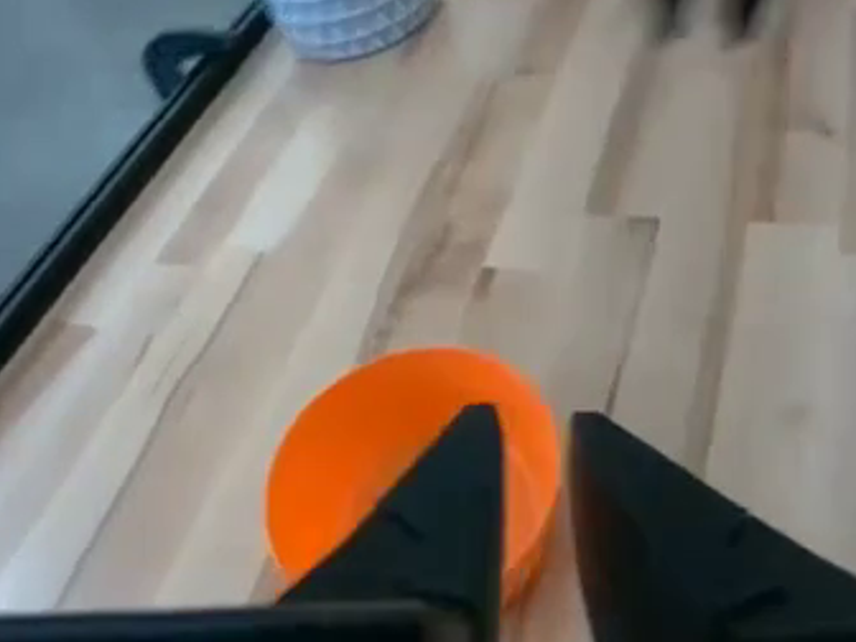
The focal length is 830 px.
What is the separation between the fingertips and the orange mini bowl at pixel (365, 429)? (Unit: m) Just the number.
0.266

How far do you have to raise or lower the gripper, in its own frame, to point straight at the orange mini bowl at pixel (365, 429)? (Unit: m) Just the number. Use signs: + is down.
0.124

